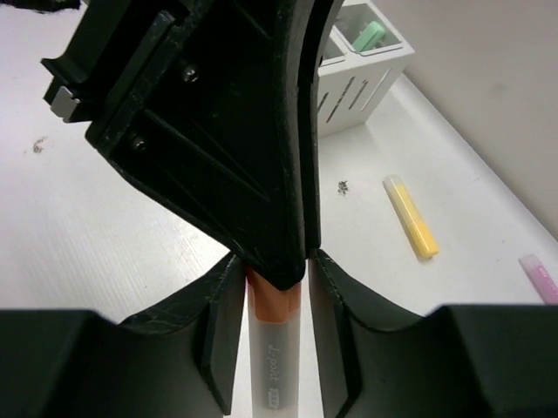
Give me the fingertip distance to the white container at column 357, row 70. (in inches) A rough figure will do. Just the number.
12
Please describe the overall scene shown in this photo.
Large black gripper parts fill much of the foreground, with an orange and whitish pen-like object between them. Behind them is a white surface on which a yellow pen-like object and a partly visible pink one are lying. A white slotted container with a green item inside stands near the top of the view, beside a plain wall.
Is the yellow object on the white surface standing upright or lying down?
Lying down.
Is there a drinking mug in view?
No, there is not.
